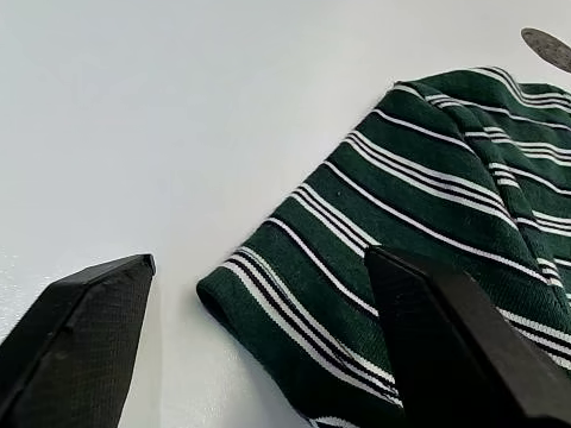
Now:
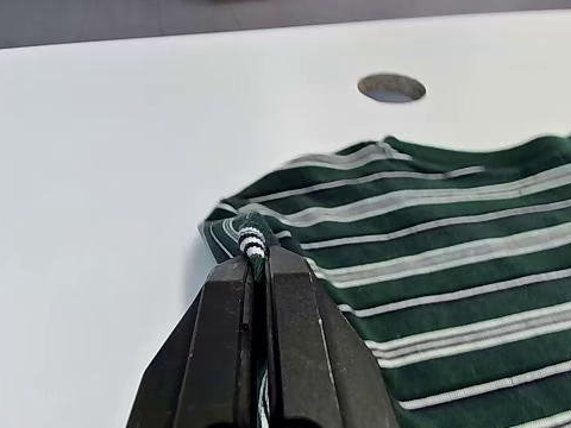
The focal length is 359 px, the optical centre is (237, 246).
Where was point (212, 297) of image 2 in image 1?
on the gripper
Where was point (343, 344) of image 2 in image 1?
on the gripper
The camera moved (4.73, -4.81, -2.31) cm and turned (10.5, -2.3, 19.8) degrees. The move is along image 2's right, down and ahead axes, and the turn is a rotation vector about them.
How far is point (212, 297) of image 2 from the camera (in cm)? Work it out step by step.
Match in image 1: it moves with the camera, so can't triangulate
Depth ~ 7.2 cm
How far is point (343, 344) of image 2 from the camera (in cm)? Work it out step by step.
Match in image 1: it moves with the camera, so can't triangulate
Depth ~ 6.2 cm
